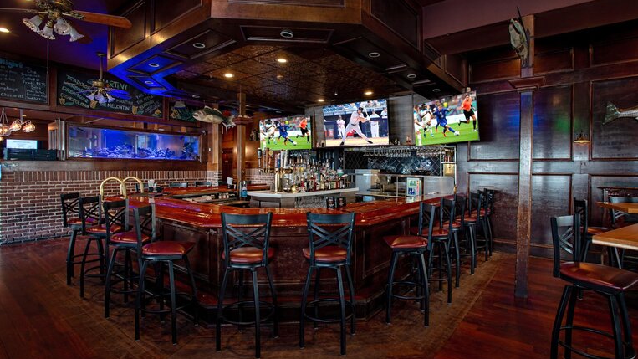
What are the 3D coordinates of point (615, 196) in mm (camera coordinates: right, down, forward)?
(4212, 238, 4588)

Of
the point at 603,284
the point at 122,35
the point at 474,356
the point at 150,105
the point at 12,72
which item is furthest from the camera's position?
the point at 150,105

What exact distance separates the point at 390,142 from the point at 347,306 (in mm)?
4069

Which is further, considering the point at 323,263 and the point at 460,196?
the point at 460,196

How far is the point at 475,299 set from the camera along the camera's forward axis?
3.54 metres

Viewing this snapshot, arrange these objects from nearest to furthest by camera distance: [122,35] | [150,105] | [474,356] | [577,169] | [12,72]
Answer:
[474,356]
[122,35]
[577,169]
[12,72]
[150,105]

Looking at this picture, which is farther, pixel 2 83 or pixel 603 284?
pixel 2 83

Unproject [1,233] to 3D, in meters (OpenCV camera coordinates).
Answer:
(-5.58, 0.94, 5.71)

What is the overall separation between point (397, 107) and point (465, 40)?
234cm

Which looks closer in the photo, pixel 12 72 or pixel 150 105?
pixel 12 72

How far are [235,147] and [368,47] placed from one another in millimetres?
9082

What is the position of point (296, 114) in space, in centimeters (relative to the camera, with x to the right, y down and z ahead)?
(-57, -164, 820)

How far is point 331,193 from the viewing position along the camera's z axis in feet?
18.5

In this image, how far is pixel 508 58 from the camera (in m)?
5.49

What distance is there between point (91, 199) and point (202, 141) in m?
4.90

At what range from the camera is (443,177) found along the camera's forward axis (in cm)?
613

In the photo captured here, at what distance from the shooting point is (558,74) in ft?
16.6

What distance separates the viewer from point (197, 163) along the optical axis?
28.3 feet

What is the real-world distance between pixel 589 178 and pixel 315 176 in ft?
13.7

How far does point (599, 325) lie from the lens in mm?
2927

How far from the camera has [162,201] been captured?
4.16 m

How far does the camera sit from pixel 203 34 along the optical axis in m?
3.22

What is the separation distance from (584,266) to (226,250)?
2.55m
